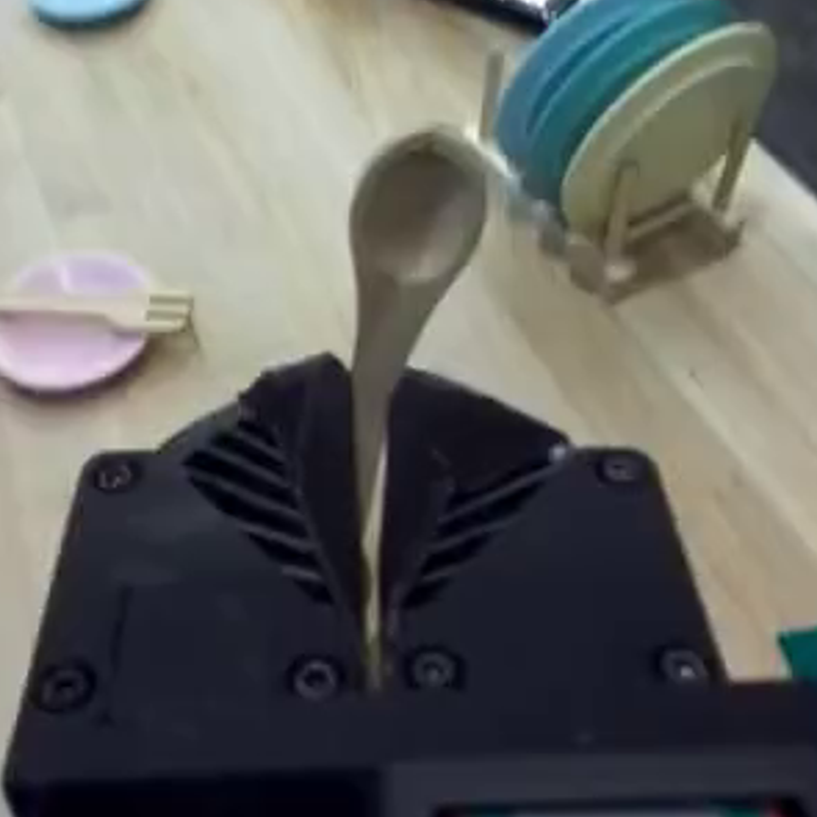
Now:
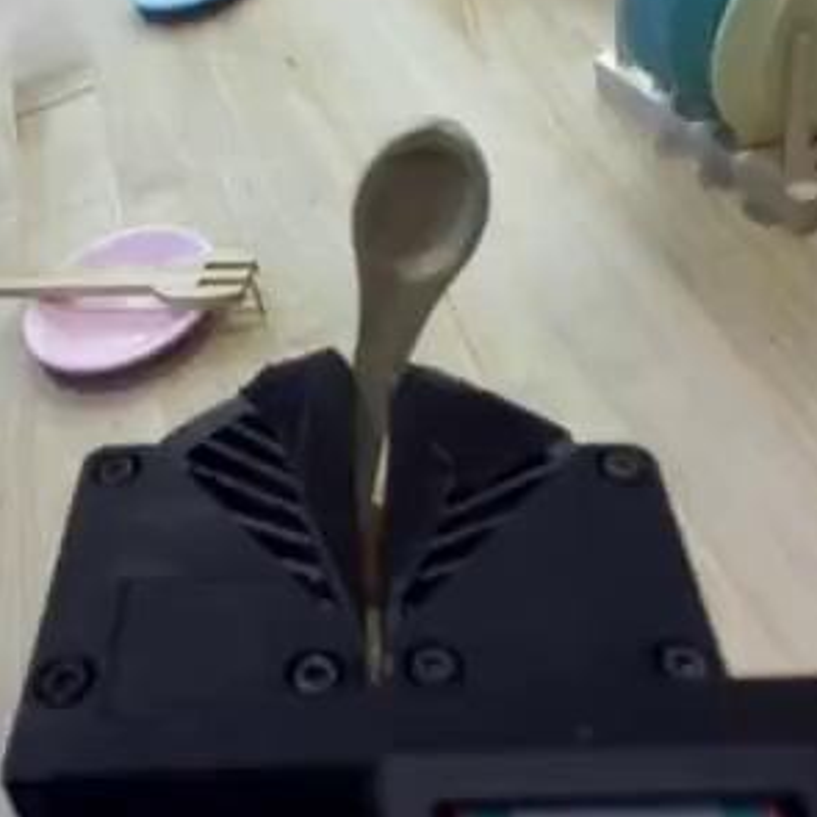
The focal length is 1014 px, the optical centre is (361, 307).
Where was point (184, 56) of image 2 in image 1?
[89, 70]
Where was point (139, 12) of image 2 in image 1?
[38, 14]
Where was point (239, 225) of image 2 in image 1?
[167, 256]
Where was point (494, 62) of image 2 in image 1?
[374, 116]
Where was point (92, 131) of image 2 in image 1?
[8, 141]
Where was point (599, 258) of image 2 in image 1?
[464, 311]
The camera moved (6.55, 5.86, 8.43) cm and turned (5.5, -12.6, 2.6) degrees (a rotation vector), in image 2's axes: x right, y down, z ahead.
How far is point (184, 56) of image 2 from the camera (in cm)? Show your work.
Same point in image 1: (89, 70)
Lens distortion: small
Without the rotation = (89, 70) rotated by (-5.5, 12.6, -2.6) degrees = (313, 184)
Parallax in x = 313 - 184 = 129 px
Pixels from centre = 313 - 361 = -48 px
Depth = (focal length · move right - pixels from centre · move ahead) / parallax = (1014 · 6.55 - (-48) · 8.43) / 129 = (6641.7 - (-404.64)) / 129 = 7046.34 / 129 = 54.6 cm
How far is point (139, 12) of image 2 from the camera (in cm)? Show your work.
Same point in image 1: (38, 14)
Lens distortion: small
Without the rotation = (38, 14) rotated by (-5.5, 12.6, -2.6) degrees = (266, 137)
Parallax in x = 266 - 139 = 127 px
Pixels from centre = 266 - 361 = -95 px
Depth = (focal length · move right - pixels from centre · move ahead) / parallax = (1014 · 6.55 - (-95) · 8.43) / 127 = (6641.7 - (-800.85)) / 127 = 7442.55 / 127 = 58.6 cm
